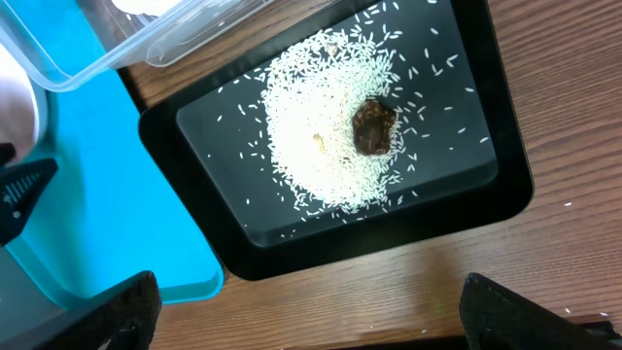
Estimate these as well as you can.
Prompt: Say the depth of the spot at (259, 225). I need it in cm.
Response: Roughly 33.1 centimetres.

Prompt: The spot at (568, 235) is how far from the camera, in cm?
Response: The depth is 26.8 centimetres.

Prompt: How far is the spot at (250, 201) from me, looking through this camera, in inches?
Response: Maybe 12.6 inches.

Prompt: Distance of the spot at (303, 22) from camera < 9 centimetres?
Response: nope

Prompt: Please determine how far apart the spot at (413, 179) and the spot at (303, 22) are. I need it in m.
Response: The distance is about 0.156 metres.

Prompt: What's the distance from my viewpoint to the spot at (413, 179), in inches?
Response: The spot at (413, 179) sits about 10.8 inches away.

